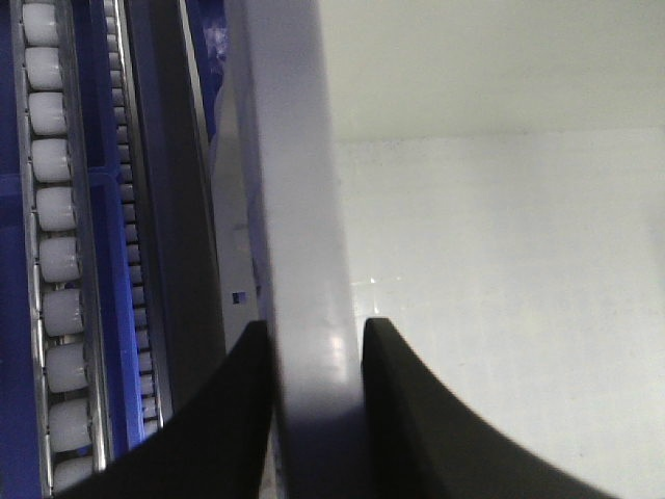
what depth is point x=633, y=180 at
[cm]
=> 37.2 cm.
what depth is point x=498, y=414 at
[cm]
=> 31.6 cm.
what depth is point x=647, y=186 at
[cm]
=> 37.3 cm.
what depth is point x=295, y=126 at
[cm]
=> 10.0 cm.
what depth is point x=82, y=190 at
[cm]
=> 36.0 cm.
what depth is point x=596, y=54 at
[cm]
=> 26.1 cm.
